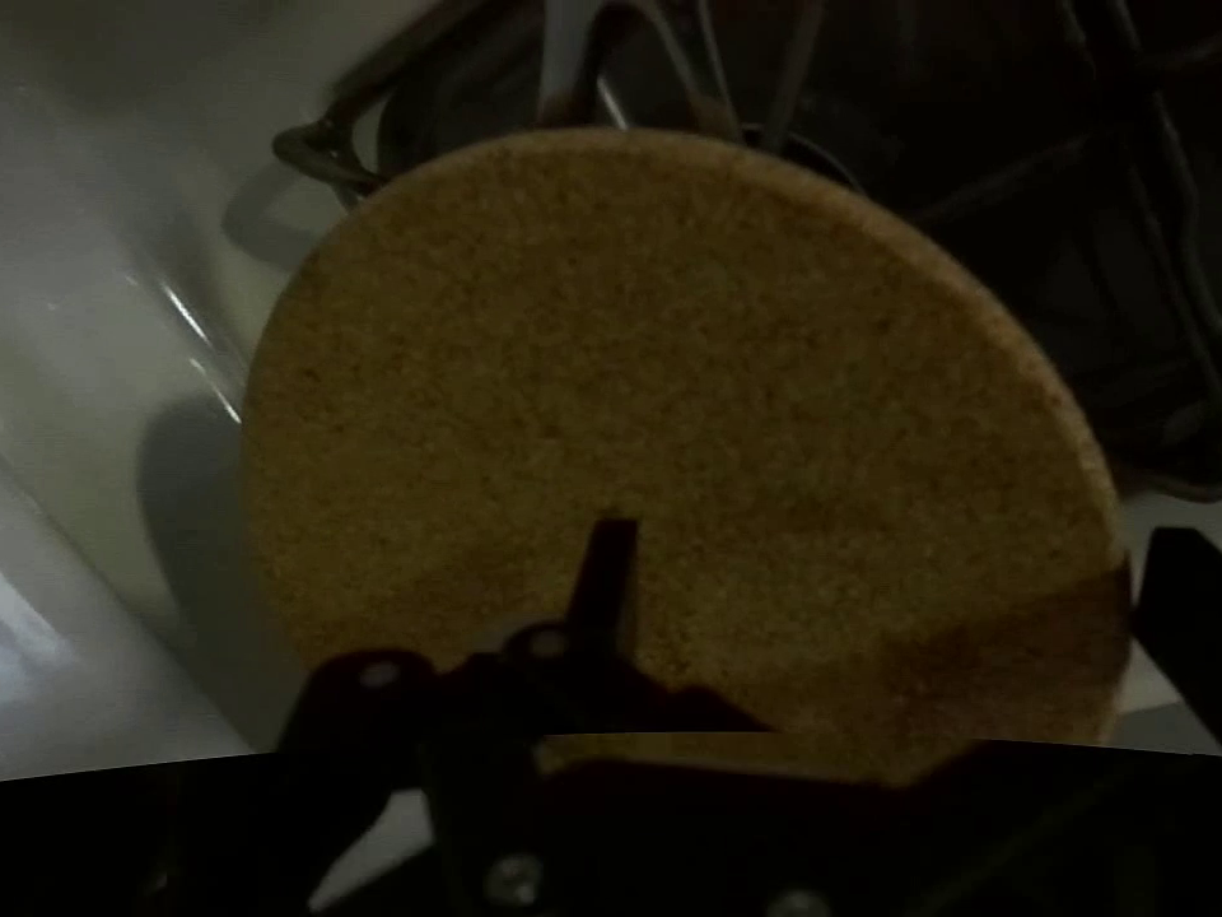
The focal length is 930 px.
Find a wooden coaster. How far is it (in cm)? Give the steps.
Location: (612, 322)
Edges: (259, 348), (1115, 523)
Size in pixels = √((1115 − 259)² + (523 − 348)²) = 874 px
Actual size ≈ 16.4 cm
Distance from the camera = focal length × actual size / size in pixels = 930 × 16.4 / 874 = 17.5 cm
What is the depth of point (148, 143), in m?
0.316
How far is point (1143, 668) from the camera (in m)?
0.294
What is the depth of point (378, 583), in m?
0.211
